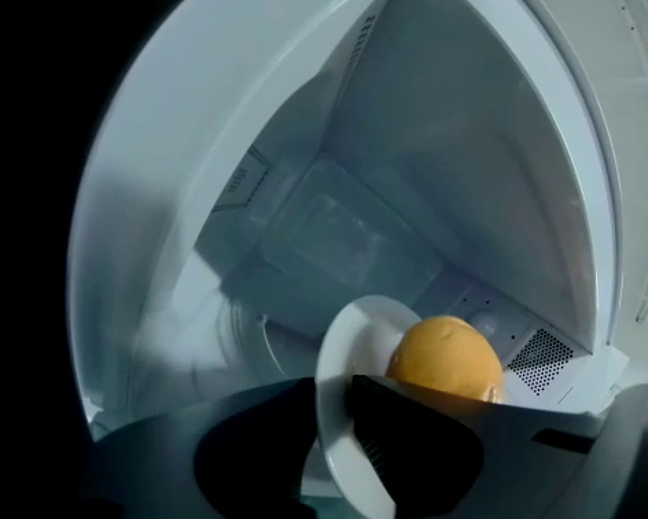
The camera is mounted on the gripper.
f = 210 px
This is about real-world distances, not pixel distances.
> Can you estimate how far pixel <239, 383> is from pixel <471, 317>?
About 28.0 centimetres, straight-line.
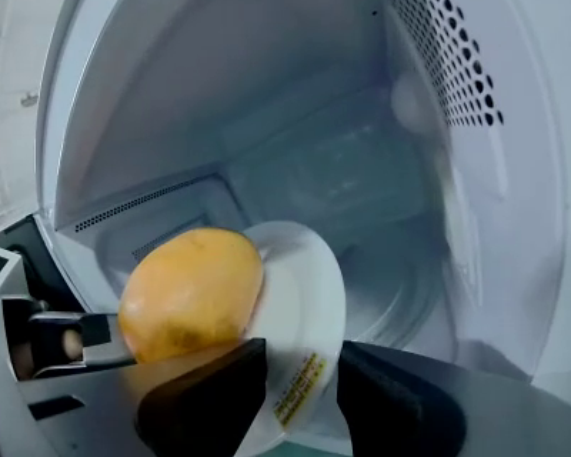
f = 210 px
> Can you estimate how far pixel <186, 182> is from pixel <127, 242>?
About 12.1 centimetres, straight-line.
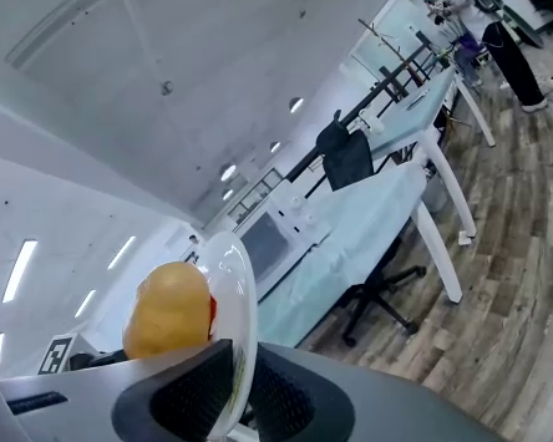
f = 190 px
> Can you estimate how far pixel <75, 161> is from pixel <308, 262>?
About 162.2 centimetres, straight-line.
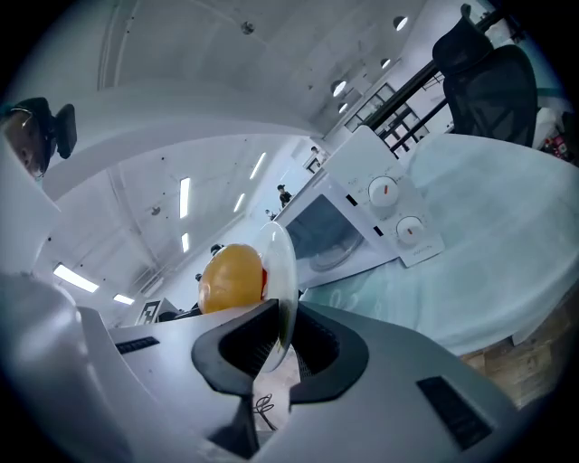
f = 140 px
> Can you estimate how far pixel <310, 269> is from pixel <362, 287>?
About 18.9 centimetres, straight-line.
